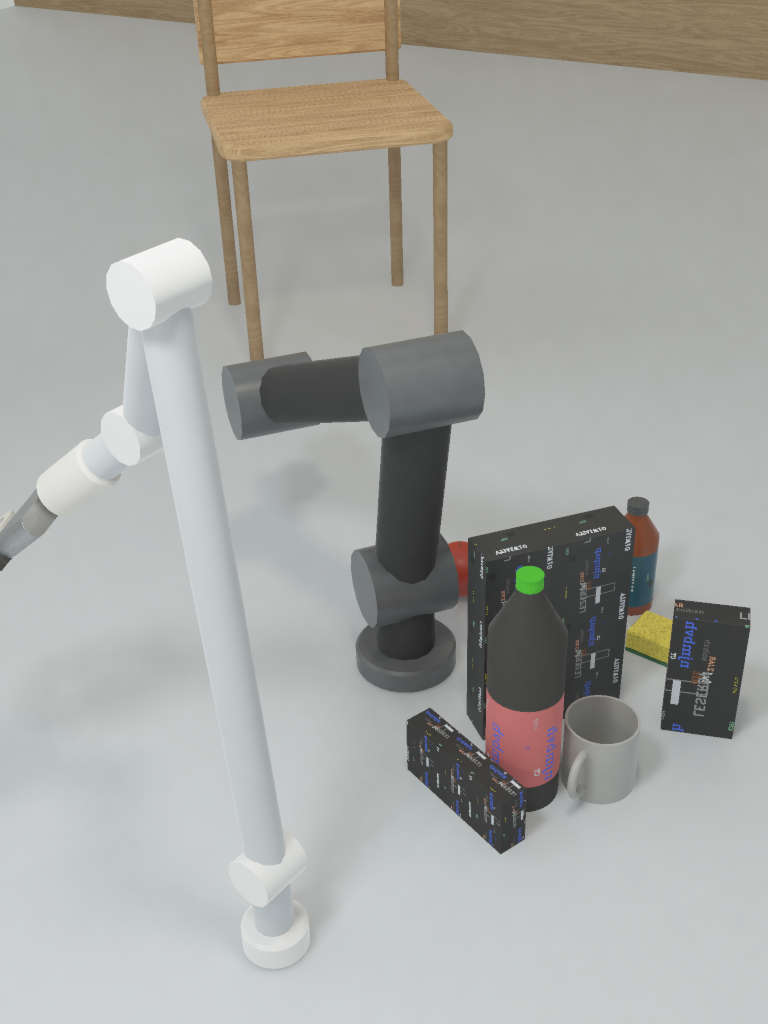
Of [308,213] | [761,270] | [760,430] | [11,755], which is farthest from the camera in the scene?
[308,213]

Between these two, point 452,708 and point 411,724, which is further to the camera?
point 452,708

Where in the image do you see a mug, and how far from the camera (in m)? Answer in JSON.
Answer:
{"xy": [596, 762], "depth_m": 1.405}

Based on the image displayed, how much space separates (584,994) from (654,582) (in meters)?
0.670

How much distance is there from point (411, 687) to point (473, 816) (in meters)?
0.249

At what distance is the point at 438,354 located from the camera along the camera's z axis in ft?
4.376

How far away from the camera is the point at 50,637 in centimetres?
174.1

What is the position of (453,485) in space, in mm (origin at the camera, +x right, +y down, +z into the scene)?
(118, -45, 2063)

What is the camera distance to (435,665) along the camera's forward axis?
1.609 m

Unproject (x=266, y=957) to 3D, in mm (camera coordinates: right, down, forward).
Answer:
(-120, 455, 1246)

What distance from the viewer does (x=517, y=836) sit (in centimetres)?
138.3

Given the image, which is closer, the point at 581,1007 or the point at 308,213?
the point at 581,1007

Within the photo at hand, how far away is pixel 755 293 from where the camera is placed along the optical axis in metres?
2.725

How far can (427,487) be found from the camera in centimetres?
143.5

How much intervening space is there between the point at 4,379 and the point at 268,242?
0.893m

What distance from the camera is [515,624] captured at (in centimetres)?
131.0

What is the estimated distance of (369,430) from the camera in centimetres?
223.6

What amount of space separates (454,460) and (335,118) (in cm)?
72.4
